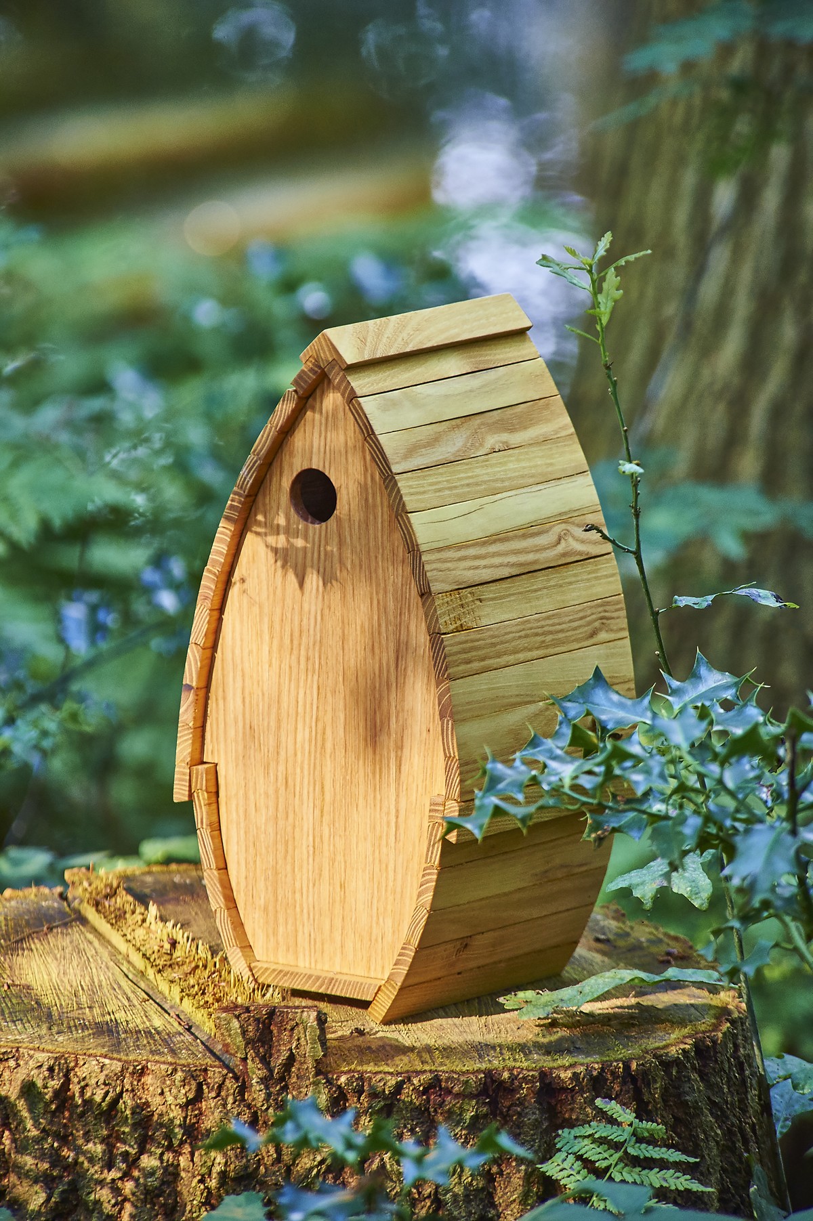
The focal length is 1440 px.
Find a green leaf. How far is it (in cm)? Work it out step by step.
Position in the image: (601, 987)
Opposite edges: (503, 1003), (718, 972)
Apparent span = √((718 - 503)² + (1003 - 972)²) = 217 px
Real span ≈ 9.8 cm
Distance from the camera = focal length × real span / apparent span = 1440 × 9.8 / 217 = 65.0 cm
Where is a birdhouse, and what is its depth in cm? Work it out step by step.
Position in the image: (395, 666)
Opposite edges: (371, 1012), (435, 309)
Apparent span = √((435 - 371)² + (1012 - 309)²) = 706 px
Real span ≈ 33.3 cm
Distance from the camera = focal length × real span / apparent span = 1440 × 33.3 / 706 = 67.9 cm
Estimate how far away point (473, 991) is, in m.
0.70
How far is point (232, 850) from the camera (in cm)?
74.2
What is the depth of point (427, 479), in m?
0.64
